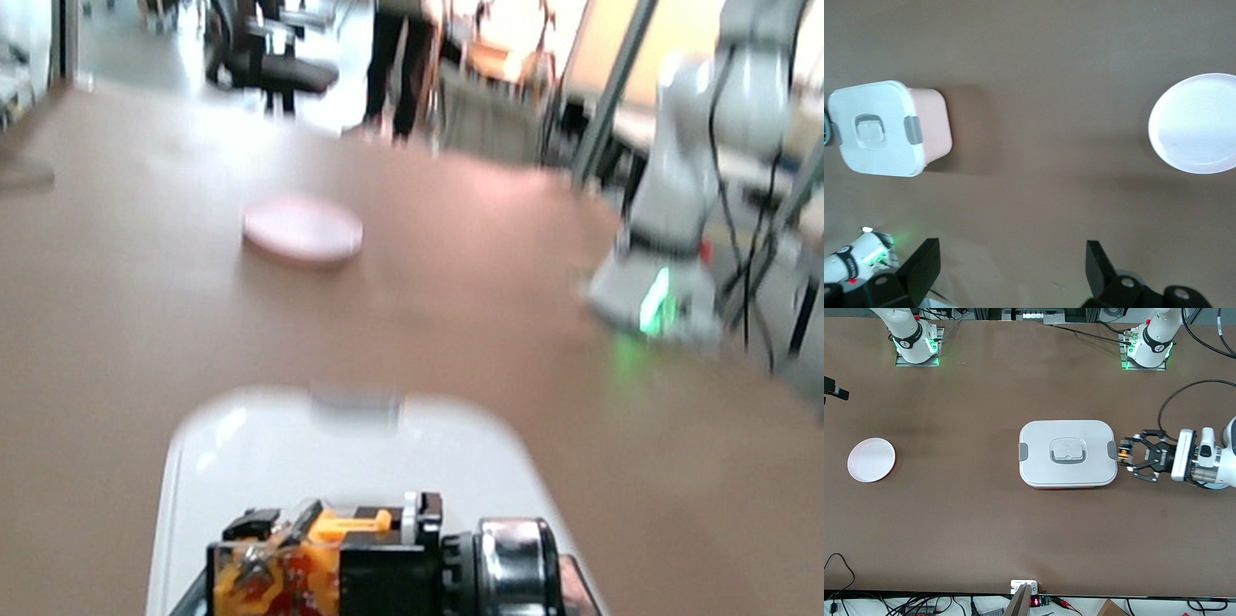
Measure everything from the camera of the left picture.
Looking through the camera, the surface at (823, 466) is about 0.846 metres away.
Relative to the camera, the orange switch @ (340, 607) sits at a depth of 0.133 metres.
The surface at (430, 161) appears at a camera distance of 1.592 metres.
The camera is separated from the surface at (755, 143) by 0.900 metres.
